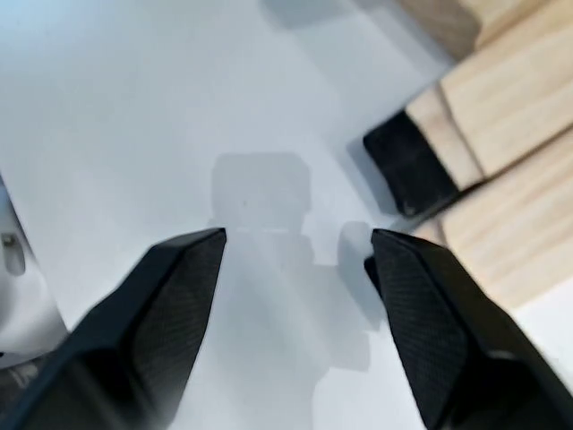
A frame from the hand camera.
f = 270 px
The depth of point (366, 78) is 11.4 centimeters.
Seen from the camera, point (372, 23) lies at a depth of 11.5 centimeters.
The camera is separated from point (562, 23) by 7.9 centimeters.
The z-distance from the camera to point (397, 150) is 9.2 centimeters.
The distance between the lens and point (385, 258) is 9.2 centimeters.
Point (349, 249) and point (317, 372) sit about 5.2 centimeters from each other.
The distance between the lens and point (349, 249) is 11.3 centimeters.
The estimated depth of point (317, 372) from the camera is 11.2 centimeters.
